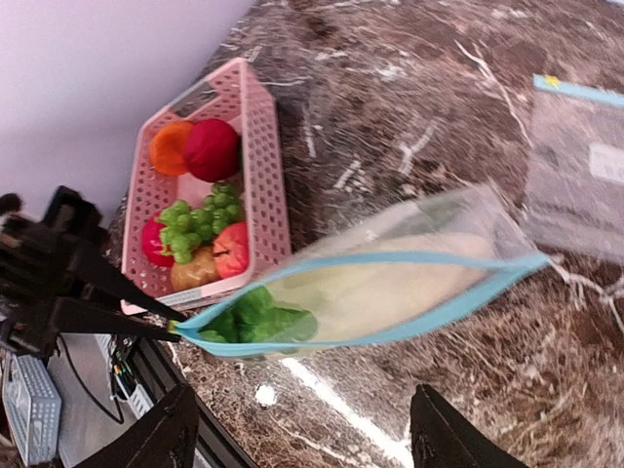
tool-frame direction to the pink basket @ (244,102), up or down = up
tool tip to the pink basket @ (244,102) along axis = 31.0 centimeters
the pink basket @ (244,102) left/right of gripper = left
